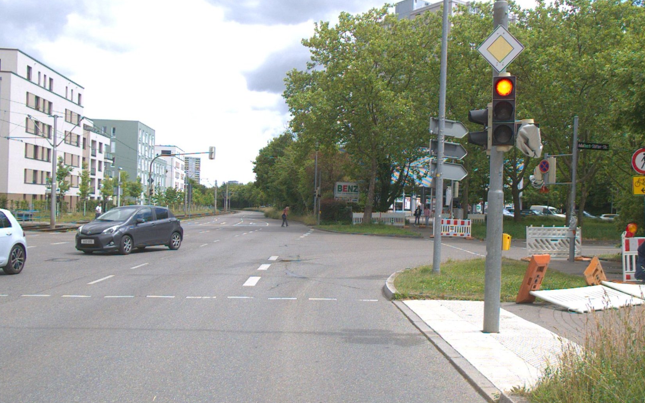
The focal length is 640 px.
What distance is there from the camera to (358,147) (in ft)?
163

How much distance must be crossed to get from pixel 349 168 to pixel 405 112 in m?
14.1

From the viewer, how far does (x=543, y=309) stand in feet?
33.5

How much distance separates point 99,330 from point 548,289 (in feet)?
26.0

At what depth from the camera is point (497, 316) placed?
9276 millimetres

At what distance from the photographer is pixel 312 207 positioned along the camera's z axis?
204 feet

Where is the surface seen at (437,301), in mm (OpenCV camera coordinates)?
(1927, 1605, 10670)

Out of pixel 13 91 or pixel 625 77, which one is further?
pixel 13 91

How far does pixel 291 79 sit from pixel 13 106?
42.1 meters

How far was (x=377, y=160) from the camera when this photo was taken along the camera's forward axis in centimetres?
5517

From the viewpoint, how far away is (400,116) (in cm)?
4223

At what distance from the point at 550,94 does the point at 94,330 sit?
32.2 meters

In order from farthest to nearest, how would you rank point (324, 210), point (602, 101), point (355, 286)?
point (324, 210) → point (602, 101) → point (355, 286)

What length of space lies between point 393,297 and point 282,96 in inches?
1371

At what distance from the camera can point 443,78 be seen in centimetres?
1403

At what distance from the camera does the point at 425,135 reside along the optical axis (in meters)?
41.5

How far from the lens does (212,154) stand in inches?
2080

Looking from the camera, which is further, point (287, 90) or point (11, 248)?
point (287, 90)

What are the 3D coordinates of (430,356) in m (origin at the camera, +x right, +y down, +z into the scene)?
(1.16, 1.60, 6.83)

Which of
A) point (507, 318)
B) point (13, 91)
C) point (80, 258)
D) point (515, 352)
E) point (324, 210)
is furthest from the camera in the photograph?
point (13, 91)

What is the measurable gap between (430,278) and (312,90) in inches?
1399

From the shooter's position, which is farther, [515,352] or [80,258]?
[80,258]

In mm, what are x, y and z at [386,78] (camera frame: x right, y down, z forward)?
(4749, -8711, 47216)
